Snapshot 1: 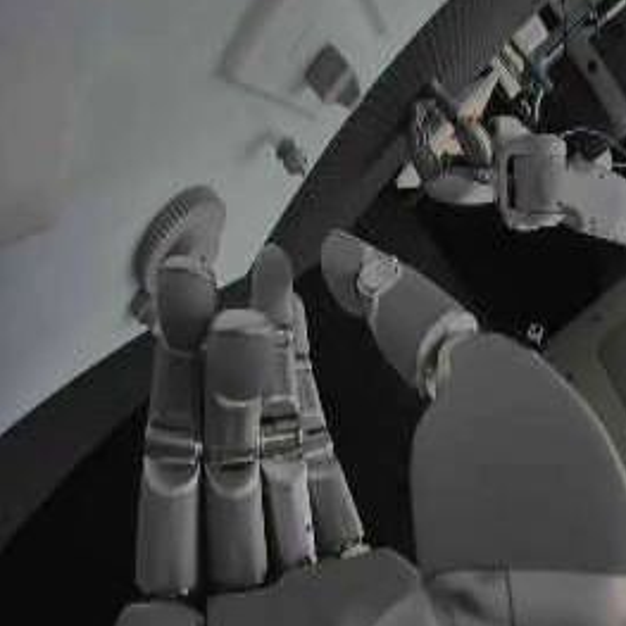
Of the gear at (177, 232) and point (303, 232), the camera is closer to the gear at (177, 232).
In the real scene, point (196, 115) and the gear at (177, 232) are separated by 52 millimetres, point to point.
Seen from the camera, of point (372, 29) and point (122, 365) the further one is point (122, 365).
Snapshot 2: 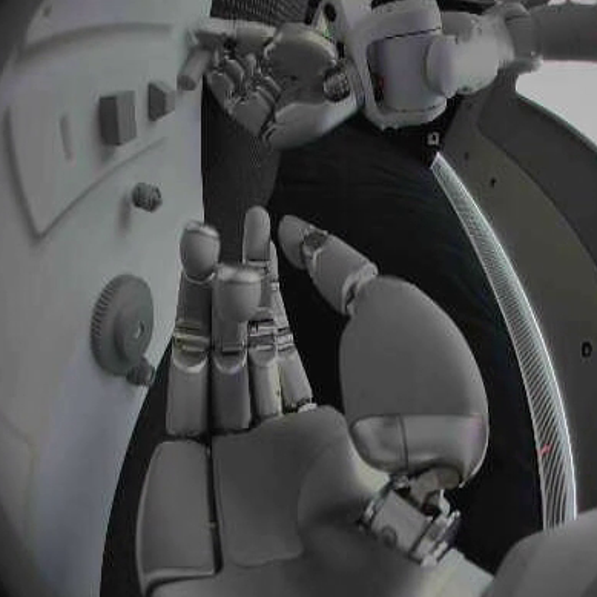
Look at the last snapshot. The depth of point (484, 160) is 1277 millimetres.
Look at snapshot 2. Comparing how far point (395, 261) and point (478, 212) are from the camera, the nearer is point (395, 261).
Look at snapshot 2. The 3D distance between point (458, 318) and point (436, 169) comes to 1868 millimetres.
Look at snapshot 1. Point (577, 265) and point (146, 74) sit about 2719 millimetres from each other.
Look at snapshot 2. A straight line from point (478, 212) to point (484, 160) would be 427 millimetres long.
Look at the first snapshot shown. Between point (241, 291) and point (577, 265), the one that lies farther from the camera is point (577, 265).
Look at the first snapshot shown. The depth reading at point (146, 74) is 95 millimetres.
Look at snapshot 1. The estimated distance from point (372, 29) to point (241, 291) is 284 millimetres.
